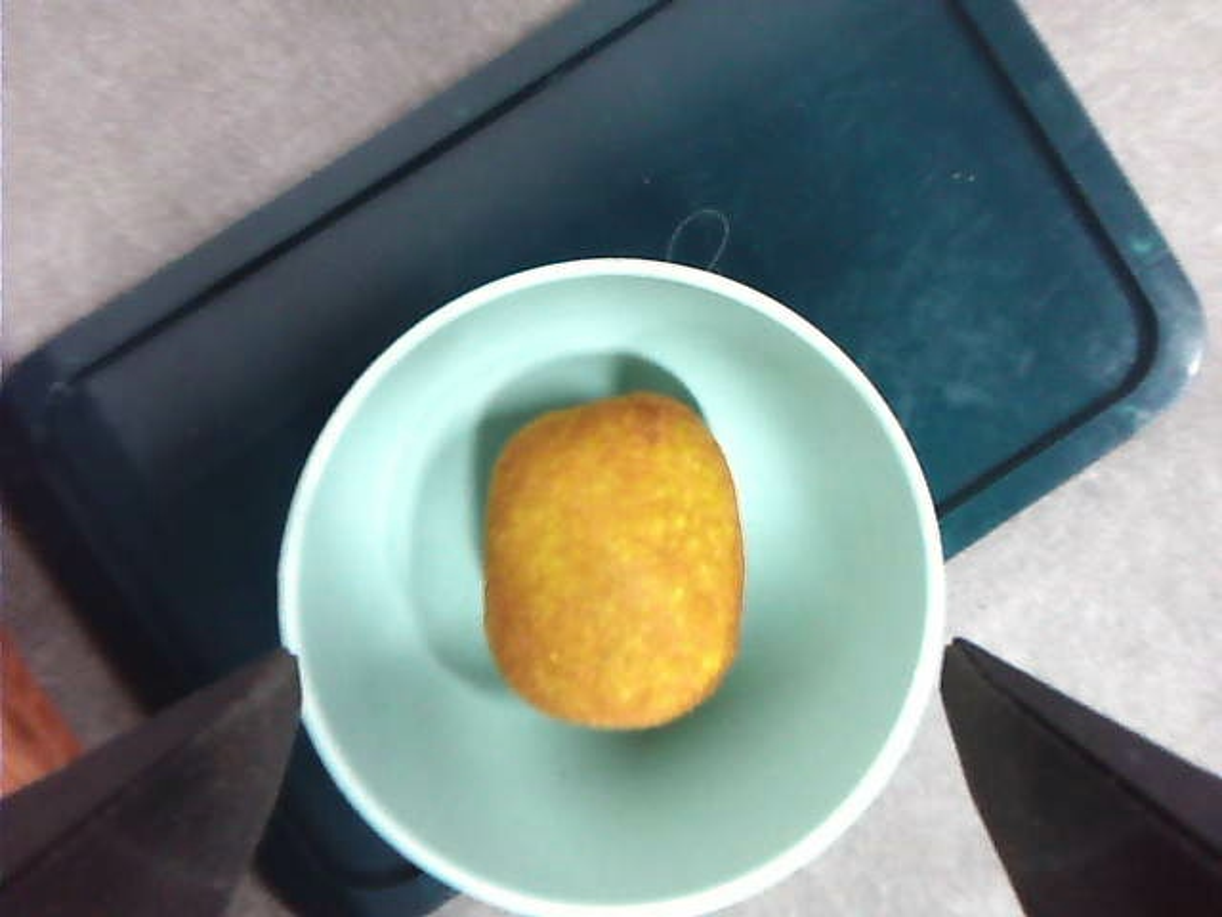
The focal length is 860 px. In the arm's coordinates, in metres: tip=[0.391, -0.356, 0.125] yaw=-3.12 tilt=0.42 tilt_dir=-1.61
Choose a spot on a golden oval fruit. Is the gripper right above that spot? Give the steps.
Golden oval fruit: at (615, 558)
Going straight down, the gripper lands at: (626, 626)
Offset right in the picture ≈ -0.002 m
Offset up in the picture ≈ 0.013 m
Picture right, in the arm's axes = (cos(yaw), sin(yaw)) = (cos(-3.12), sin(-3.12)) = (-1.000, -0.022)
Picture up, in the arm's axes = (-sin(yaw), cos(yaw)) = (0.022, -1.000)
Move = offset right × picture right + offset up × picture up = -0.002 × (-1.000, -0.022) + 0.013 × (0.022, -1.000) = (0.002, -0.013) m
New position = tip + move = (0.391, -0.356) + (0.002, -0.013) = (0.393, -0.369) m
Distance to move = √(0.002² + (-0.013)²) = 0.013 m
Lined up (within 0.02 m)? 0.013 < 0.02, so yes
